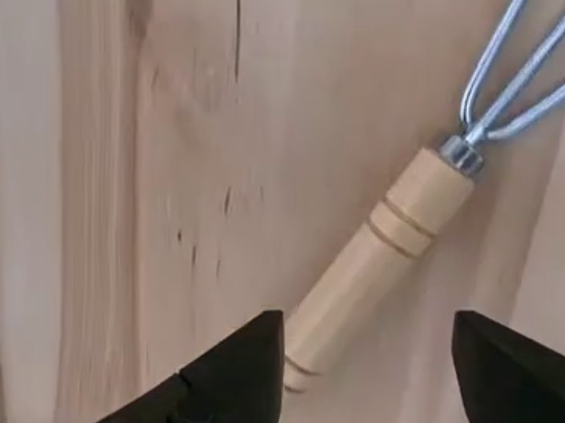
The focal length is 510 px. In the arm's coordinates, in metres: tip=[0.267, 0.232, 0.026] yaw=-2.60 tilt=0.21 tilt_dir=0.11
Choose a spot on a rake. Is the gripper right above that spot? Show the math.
Rake: at (400, 238)
Going straight down, the gripper lands at: (383, 295)
Error right in the picture ≈ 0.004 m
Error up in the picture ≈ 0.016 m
Picture right, in the arm's axes = (cos(yaw), sin(yaw)) = (cos(-2.60), sin(-2.60)) = (-0.857, -0.516)
Picture up, in the arm's axes = (-sin(yaw), cos(yaw)) = (0.516, -0.857)
Move = error right × picture right + error up × picture up = 0.004 × (-0.857, -0.516) + 0.016 × (0.516, -0.857) = (0.005, -0.016) m
New position = tip + move = (0.267, 0.232) + (0.005, -0.016) = (0.272, 0.216) m
Distance to move = √(0.005² + (-0.016)²) = 0.017 m
Lined up (within 0.02 m)? 0.017 < 0.02, so yes
